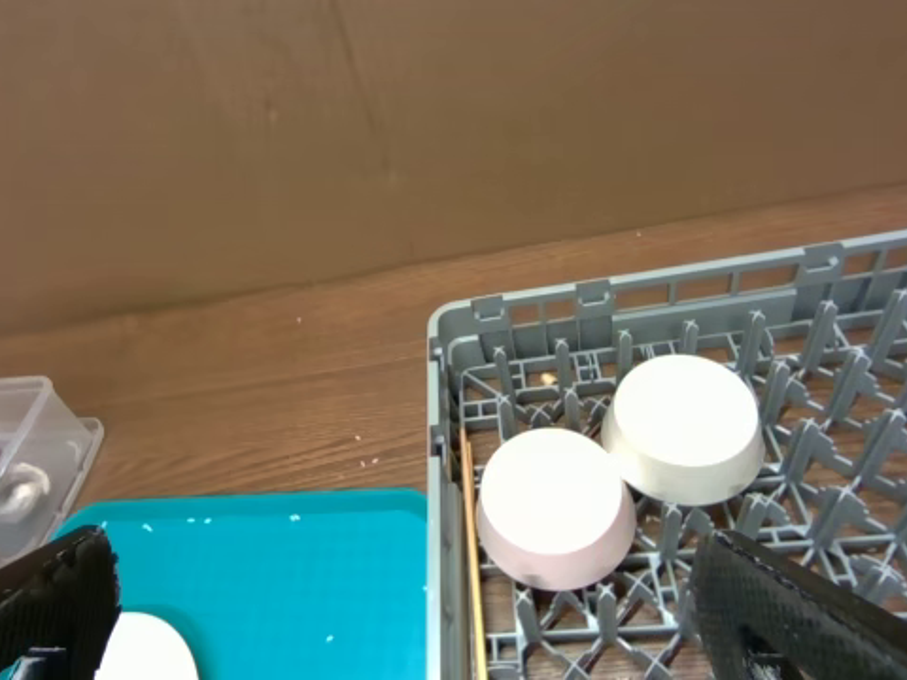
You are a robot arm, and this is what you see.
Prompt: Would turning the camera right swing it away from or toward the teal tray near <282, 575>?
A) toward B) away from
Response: B

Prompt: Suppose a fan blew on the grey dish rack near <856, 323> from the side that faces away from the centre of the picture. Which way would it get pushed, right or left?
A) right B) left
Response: B

